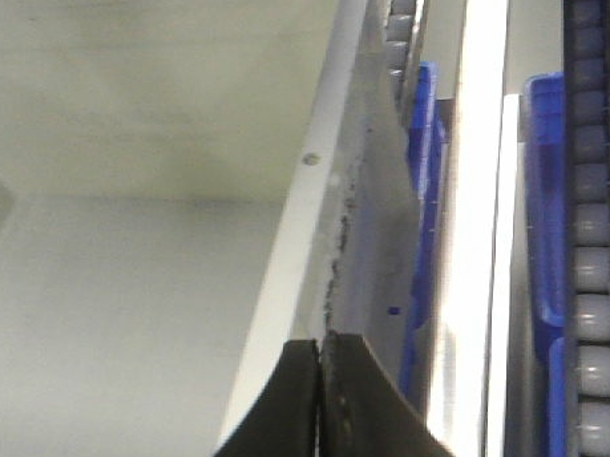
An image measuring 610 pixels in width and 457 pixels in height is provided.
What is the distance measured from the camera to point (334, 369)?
10.5 cm

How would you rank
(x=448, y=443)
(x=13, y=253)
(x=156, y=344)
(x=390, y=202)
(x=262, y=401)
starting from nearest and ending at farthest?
1. (x=262, y=401)
2. (x=448, y=443)
3. (x=390, y=202)
4. (x=156, y=344)
5. (x=13, y=253)

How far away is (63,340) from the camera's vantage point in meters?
0.500

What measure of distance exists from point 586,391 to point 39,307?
39.8 centimetres

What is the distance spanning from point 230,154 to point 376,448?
425 millimetres

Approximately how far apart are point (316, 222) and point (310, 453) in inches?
6.05

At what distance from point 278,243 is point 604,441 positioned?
0.261 metres

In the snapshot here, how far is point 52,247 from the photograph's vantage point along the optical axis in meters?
0.555

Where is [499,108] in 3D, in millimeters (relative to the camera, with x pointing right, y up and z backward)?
(150, 93, -502)

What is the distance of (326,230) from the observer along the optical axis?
25.2cm

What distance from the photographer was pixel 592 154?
0.490m

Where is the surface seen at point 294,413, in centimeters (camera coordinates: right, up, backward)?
(-0.1, -2.6, -9.2)

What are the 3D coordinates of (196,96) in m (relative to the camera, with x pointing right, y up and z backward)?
(-0.073, 0.089, -0.442)

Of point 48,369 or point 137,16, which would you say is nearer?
point 137,16

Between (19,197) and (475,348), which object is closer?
(475,348)

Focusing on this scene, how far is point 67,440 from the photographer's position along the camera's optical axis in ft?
1.488

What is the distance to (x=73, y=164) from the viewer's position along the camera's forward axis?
0.545 meters

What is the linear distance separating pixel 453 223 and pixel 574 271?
8.6 cm

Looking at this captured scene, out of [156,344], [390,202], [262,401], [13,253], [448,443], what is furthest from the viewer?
[13,253]

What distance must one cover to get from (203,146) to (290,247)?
0.277 metres

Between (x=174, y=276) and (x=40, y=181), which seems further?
(x=40, y=181)

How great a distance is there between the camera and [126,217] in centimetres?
55.4

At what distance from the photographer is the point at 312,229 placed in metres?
0.234
